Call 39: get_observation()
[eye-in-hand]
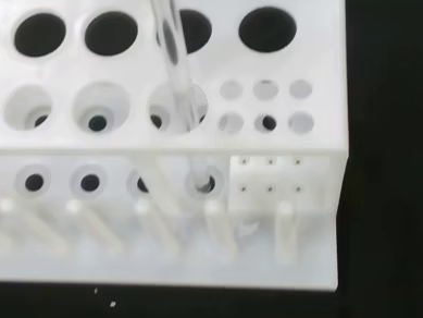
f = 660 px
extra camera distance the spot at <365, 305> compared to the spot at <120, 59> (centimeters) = 4.4
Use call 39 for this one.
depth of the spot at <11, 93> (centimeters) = 25.0
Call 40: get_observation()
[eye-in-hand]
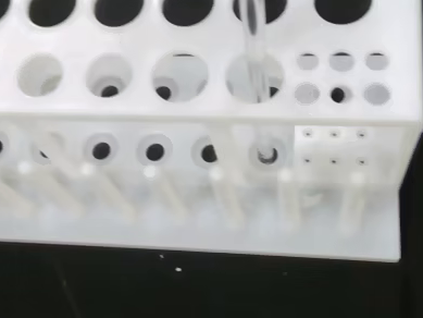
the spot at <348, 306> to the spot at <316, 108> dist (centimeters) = 10.7
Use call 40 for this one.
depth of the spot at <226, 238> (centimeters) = 31.5
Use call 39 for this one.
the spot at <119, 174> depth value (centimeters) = 32.4
